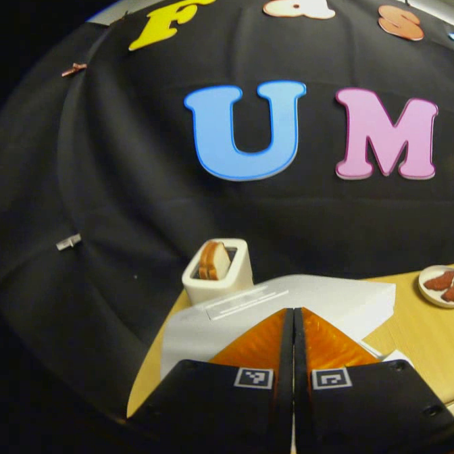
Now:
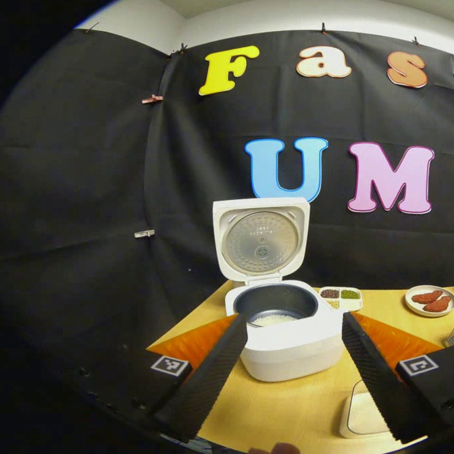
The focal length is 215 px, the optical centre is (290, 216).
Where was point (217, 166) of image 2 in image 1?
[147, 133]
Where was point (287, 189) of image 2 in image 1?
[248, 152]
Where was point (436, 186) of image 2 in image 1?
[439, 147]
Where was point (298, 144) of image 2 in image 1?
[263, 90]
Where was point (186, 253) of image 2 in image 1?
[122, 255]
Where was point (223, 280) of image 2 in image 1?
[181, 284]
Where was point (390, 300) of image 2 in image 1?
[401, 289]
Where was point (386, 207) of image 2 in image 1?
[385, 171]
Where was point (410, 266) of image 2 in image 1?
[411, 243]
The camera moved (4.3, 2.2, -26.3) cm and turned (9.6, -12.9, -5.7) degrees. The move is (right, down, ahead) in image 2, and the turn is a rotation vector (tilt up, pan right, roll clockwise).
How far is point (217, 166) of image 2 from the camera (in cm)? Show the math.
Same point in image 1: (147, 133)
Lens distortion: too large to triangulate
Depth ≈ 86.7 cm
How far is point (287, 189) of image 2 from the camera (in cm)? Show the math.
Same point in image 1: (248, 152)
Lens distortion: too large to triangulate
Depth ≈ 83.4 cm
